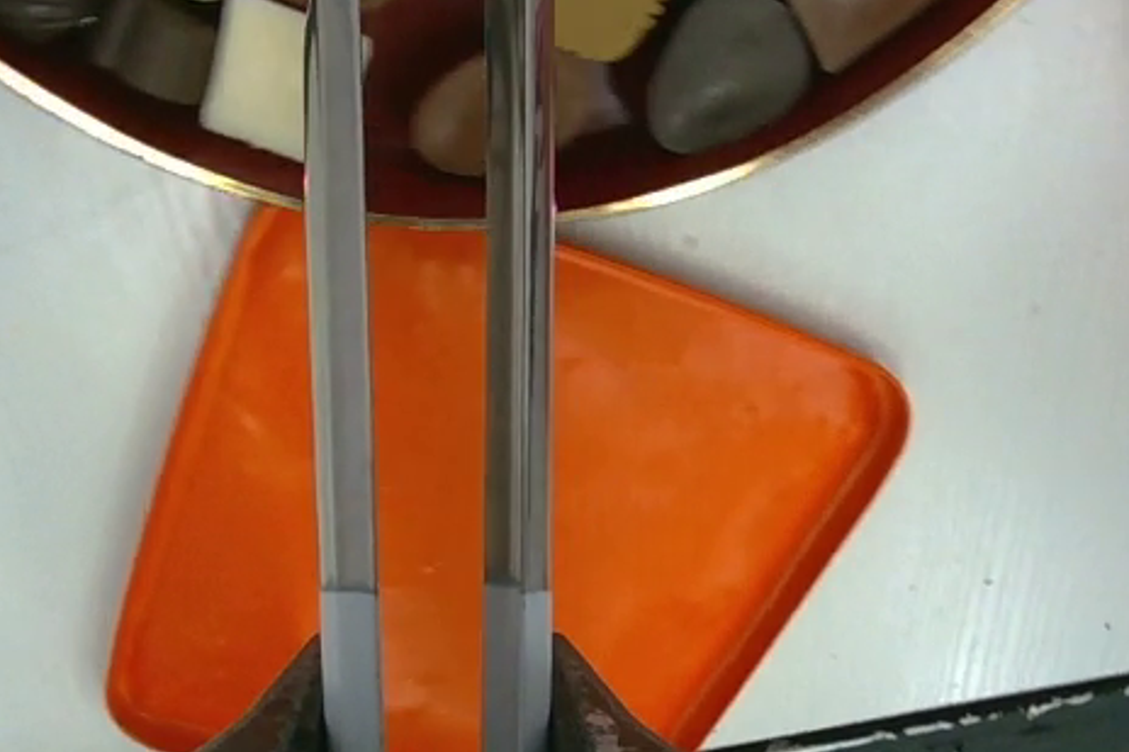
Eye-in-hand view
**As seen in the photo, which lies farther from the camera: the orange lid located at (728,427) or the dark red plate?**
The orange lid

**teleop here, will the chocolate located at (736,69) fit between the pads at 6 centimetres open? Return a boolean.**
True

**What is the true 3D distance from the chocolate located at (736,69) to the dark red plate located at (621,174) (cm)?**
3 centimetres

